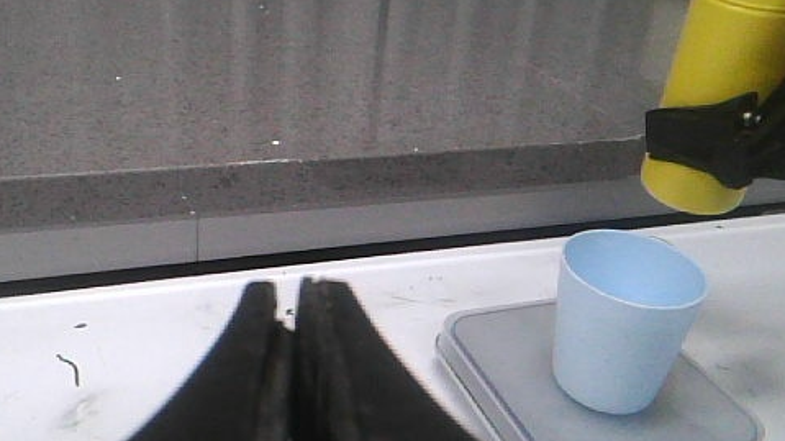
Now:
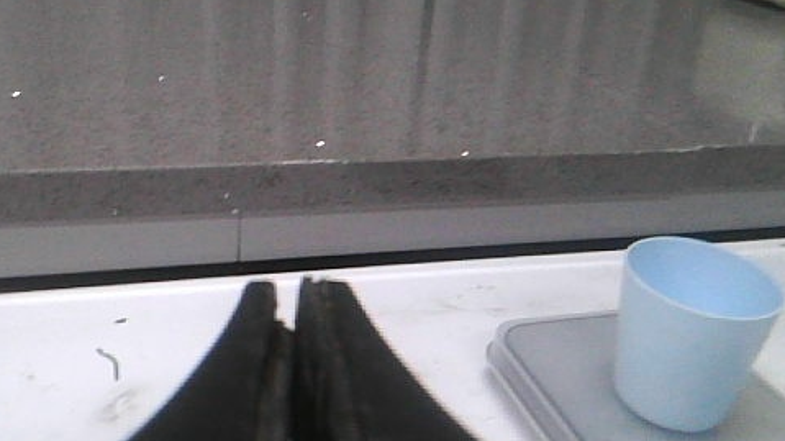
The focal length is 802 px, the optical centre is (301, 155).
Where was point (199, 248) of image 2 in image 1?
[157, 248]
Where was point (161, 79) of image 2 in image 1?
[118, 79]
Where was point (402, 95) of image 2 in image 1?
[356, 91]
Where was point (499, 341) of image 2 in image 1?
[446, 332]
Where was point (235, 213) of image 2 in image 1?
[192, 215]
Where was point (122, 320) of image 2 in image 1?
[81, 325]
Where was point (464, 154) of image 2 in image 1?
[417, 149]
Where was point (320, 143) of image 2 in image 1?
[276, 142]
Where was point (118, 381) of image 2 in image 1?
[79, 387]
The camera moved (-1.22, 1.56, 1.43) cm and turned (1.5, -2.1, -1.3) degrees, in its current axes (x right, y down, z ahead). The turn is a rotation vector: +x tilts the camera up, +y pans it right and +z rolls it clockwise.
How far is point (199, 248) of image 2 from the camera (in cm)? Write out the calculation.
In image 1: (157, 248)
Lens distortion: small
With the camera's turn undone = (157, 248) rotated by (-1.5, 2.1, 1.3) degrees = (184, 266)
Shift in y = 266 - 248 = 18 px
Pixels from centre = 266 - 155 = 111 px
Depth = (focal length * move down - pixels from centre * move ahead) / shift = (802 * 1.56 - 111 * 1.43) / 18 = (1251.12 - 158.73) / 18 = 1092.39 / 18 = 60.7 cm
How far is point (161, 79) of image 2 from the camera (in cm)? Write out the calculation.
In image 1: (118, 79)
Lens distortion: small
With the camera's turn undone = (118, 79) rotated by (-1.5, 2.1, 1.3) degrees = (151, 97)
Shift in y = 97 - 79 = 18 px
Pixels from centre = 97 - 155 = -58 px
Depth = (focal length * move down - pixels from centre * move ahead) / shift = (802 * 1.56 - (-58) * 1.43) / 18 = (1251.12 - (-82.94)) / 18 = 1334.06 / 18 = 74.1 cm
